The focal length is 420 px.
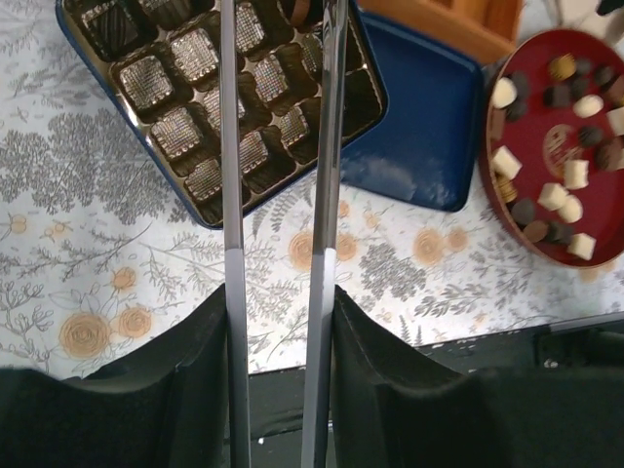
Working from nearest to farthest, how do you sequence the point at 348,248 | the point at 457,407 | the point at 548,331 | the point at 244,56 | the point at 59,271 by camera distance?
the point at 457,407, the point at 244,56, the point at 59,271, the point at 348,248, the point at 548,331

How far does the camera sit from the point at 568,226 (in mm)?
545

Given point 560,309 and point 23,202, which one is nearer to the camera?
point 23,202

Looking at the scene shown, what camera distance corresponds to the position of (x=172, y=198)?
1.223 feet

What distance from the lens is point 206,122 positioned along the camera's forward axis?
311mm

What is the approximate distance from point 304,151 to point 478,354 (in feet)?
1.08

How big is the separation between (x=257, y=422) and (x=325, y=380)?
0.32 metres

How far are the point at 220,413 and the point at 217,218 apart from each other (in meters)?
0.21

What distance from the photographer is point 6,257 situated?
32.1 centimetres

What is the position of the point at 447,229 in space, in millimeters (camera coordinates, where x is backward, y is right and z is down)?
(-490, 154, -5)

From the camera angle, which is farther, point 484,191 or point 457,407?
point 484,191

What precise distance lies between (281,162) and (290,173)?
0.01 meters

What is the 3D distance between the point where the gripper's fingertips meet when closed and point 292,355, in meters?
0.28

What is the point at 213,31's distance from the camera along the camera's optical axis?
30.2 cm

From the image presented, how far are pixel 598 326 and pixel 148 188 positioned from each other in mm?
592

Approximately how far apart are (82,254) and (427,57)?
1.370 feet

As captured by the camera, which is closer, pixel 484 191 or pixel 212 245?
pixel 212 245

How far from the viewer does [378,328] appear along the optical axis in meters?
0.10

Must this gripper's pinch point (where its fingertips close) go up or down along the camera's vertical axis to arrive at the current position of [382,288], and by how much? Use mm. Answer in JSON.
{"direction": "down", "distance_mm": 38}

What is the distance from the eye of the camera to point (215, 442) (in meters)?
0.10

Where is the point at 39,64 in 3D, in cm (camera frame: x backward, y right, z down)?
(-33.4, -22.7, -14.1)

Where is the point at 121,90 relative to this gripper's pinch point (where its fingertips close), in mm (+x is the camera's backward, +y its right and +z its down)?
(-133, -121, -120)

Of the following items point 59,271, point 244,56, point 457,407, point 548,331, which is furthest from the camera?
point 548,331

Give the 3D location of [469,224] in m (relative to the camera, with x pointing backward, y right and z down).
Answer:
(-0.503, 0.184, -0.011)

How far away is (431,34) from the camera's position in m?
0.47

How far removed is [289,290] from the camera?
414 millimetres

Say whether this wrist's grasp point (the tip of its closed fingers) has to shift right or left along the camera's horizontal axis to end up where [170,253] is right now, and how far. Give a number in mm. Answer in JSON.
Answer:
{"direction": "left", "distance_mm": 117}
